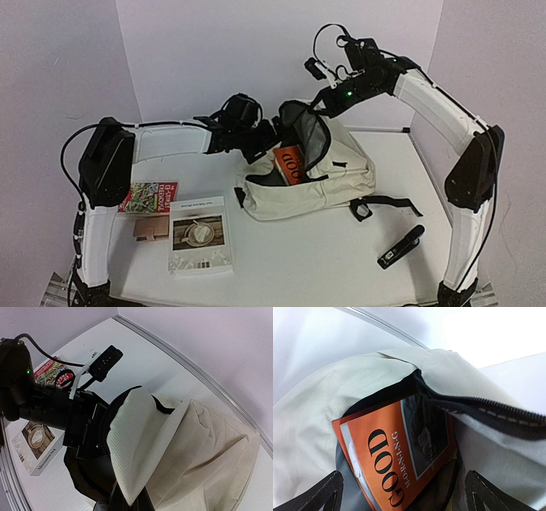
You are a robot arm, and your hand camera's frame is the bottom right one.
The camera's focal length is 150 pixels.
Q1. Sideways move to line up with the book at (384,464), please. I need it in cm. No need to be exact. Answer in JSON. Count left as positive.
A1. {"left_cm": 3}

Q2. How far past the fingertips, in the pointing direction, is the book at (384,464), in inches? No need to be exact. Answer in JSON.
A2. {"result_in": 2}

